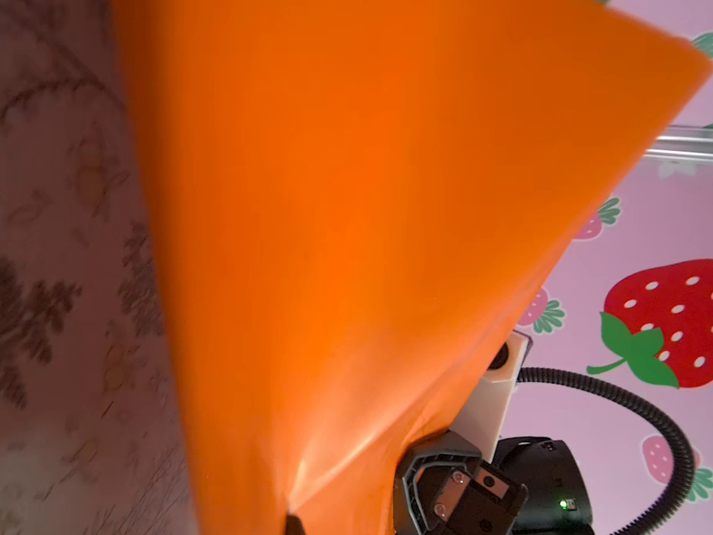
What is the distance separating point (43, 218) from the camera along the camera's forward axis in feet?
0.282

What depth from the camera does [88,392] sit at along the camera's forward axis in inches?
4.24

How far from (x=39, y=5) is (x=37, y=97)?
18 millimetres

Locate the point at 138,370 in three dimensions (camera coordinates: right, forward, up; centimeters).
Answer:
(-8.2, 13.1, -3.6)

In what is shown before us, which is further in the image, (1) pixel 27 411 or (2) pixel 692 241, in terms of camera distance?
(2) pixel 692 241

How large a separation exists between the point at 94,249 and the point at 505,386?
0.245m

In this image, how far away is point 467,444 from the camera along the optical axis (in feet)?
0.827

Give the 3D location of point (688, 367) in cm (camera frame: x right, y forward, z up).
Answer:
(47.4, 68.6, -14.3)

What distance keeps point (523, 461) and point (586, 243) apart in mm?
504

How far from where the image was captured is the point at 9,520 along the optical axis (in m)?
0.083

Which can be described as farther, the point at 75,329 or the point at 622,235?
the point at 622,235

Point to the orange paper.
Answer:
(366,215)

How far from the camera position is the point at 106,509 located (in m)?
0.122

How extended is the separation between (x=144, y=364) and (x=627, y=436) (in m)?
0.755

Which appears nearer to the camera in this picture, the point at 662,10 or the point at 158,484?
the point at 158,484

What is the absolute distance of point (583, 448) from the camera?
2.228 feet

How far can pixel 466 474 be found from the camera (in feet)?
0.802

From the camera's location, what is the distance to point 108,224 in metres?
0.108
